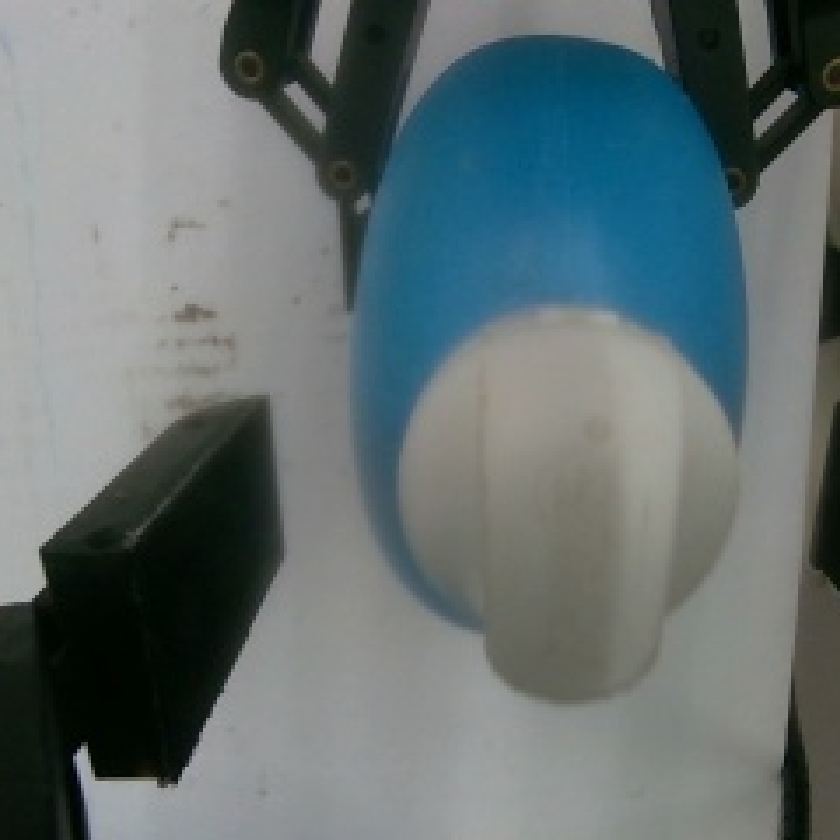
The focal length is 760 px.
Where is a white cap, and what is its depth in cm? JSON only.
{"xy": [568, 509], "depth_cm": 7.3}
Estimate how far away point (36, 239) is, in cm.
28.9
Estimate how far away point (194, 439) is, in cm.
8.6
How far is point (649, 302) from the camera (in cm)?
8.7
